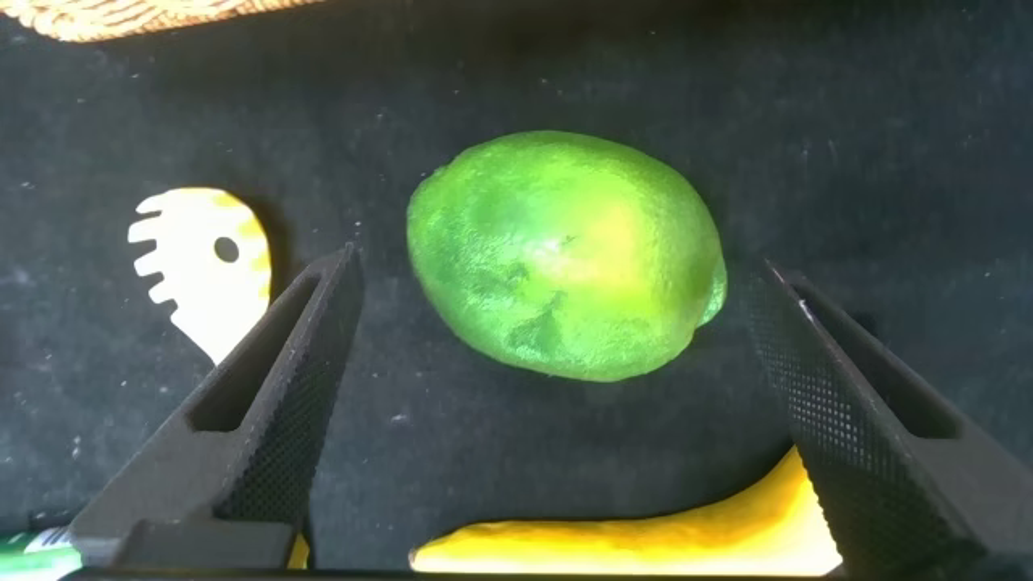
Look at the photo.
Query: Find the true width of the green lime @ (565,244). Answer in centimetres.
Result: 8.1 cm
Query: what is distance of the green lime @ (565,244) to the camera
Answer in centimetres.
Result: Estimated at 11.7 cm.
